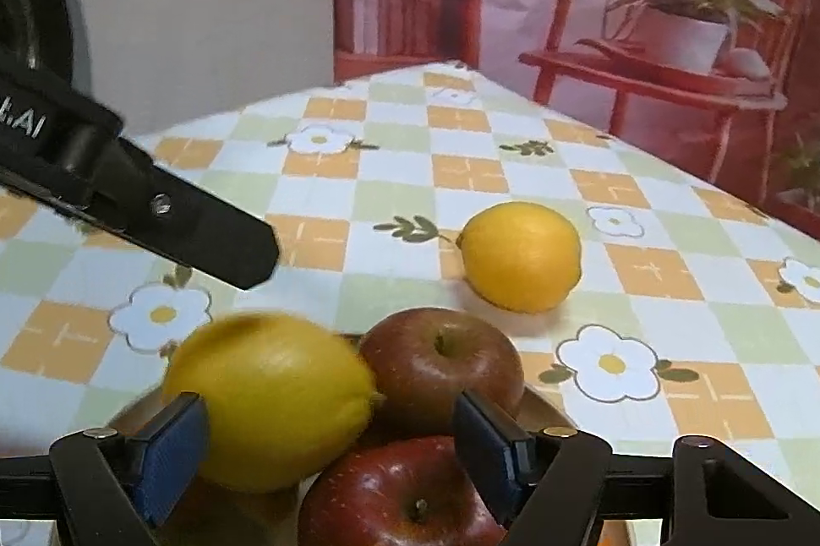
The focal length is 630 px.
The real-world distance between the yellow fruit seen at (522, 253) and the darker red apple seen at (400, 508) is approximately 7 inches.
